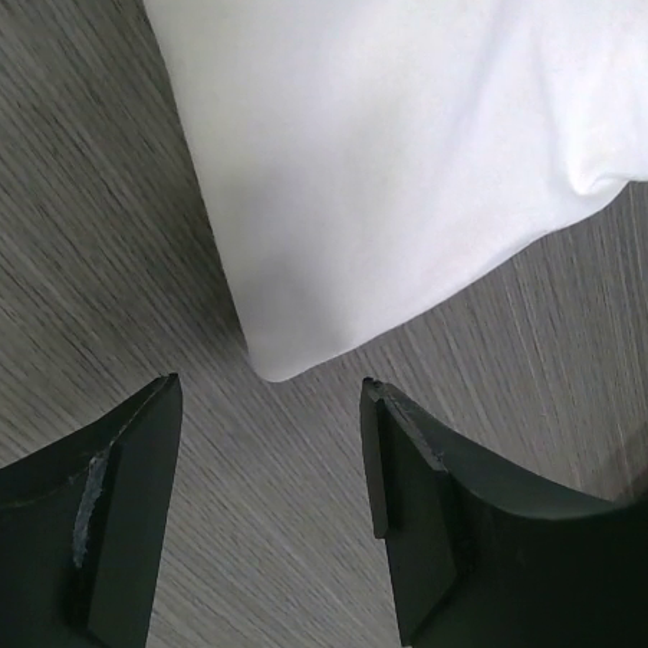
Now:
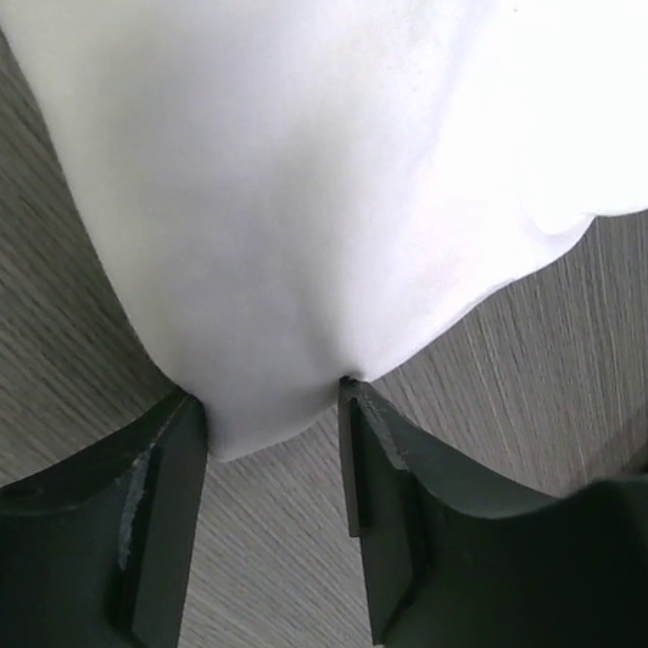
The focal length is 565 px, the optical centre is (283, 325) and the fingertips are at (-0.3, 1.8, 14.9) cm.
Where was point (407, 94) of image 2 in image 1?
[453, 56]
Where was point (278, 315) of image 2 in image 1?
[338, 235]
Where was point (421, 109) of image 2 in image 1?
[466, 69]
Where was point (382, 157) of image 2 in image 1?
[430, 116]
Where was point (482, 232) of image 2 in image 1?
[518, 189]
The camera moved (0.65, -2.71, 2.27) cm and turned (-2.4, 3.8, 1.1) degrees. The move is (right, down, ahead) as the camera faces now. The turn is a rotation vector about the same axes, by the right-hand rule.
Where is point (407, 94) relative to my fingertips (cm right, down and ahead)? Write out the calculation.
In image 1: (453, 56)
Lens distortion: small
Corrected for the turn = (453, 56) rotated by (2.4, -3.8, -1.1) degrees = (411, 28)
Disparity in y = 28 - 94 = -66 px
Pixels from centre = 28 - 325 = -297 px
Depth = (focal length × move down - pixels from centre × move ahead) / disparity = (565 × (-2.71) - (-297) × 2.27) / (-66) = (-1531.15 - (-674.19)) / (-66) = -856.96 / (-66) = 13.0 cm
Right of the camera = (x - centre x) × depth / focal length = (407 - 283) × 13.0 / 565 = 2.9 cm
Down from the camera = (y - centre y) × depth / focal length = (94 - 325) × 13.0 / 565 = -5.3 cm
From the fingertips = (right, down, depth) - fingertips = (2.9, -5.3, 13.0) - (-0.3, 1.8, 14.9) = (3.2, -7.1, -1.9) cm
Between the fingers? no
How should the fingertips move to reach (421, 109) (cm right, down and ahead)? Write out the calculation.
In image 1: (466, 69)
Lens distortion: small
Corrected for the turn = (466, 69) rotated by (2.4, -3.8, -1.1) degrees = (423, 42)
Disparity in y = 42 - 109 = -67 px
Pixels from centre = 42 - 325 = -283 px
Depth = (focal length × move down - pixels from centre × move ahead) / disparity = (565 × (-2.71) - (-283) × 2.27) / (-67) = (-1531.15 - (-642.41)) / (-67) = -888.74 / (-67) = 13.3 cm
Right of the camera = (x - centre x) × depth / focal length = (421 - 283) × 13.3 / 565 = 3.2 cm
Down from the camera = (y - centre y) × depth / focal length = (109 - 325) × 13.3 / 565 = -5.1 cm
From the fingertips = (right, down, depth) - fingertips = (3.2, -5.1, 13.3) - (-0.3, 1.8, 14.9) = (3.5, -6.9, -1.6) cm
Between the fingers? no
